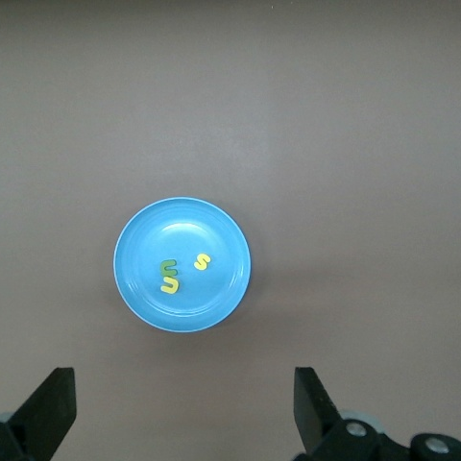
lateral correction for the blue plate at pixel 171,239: Left.
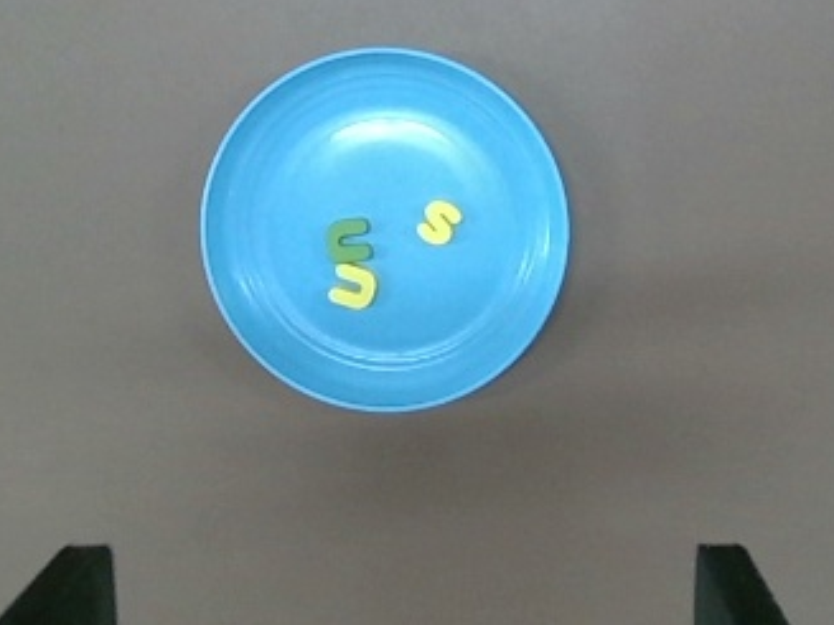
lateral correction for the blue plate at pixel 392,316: Left.
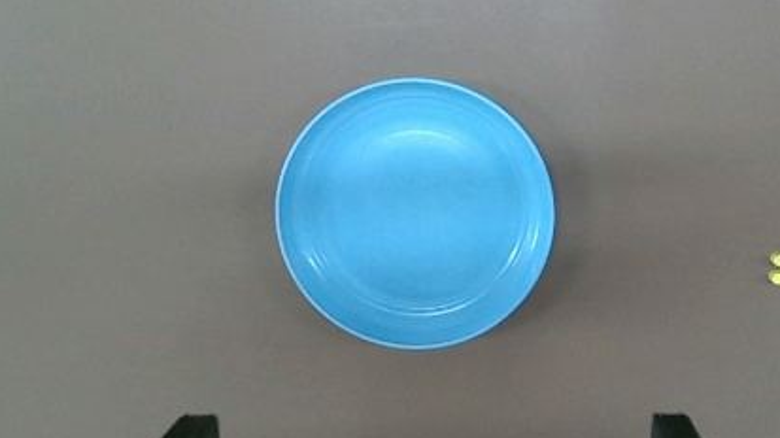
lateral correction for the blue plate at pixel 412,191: Left.
